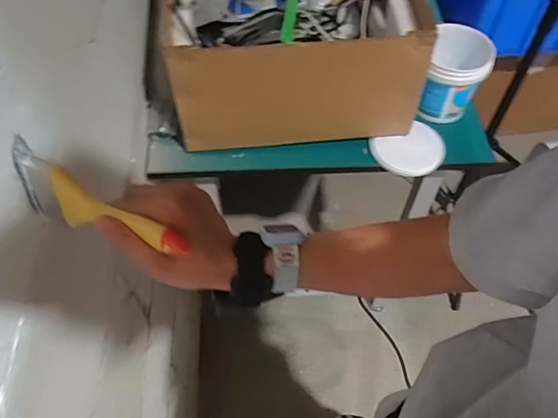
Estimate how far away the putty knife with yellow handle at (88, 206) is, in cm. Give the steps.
Endpoints: (12, 143), (184, 249)
Real size ≈ 16.5 cm
Size in the image = √((184 − 12)² + (249 − 143)²) = 202 px
Focal length ≈ 490 px
Distance = focal length × real size / size in the image = 490 × 16.5 / 202 = 40.0 cm
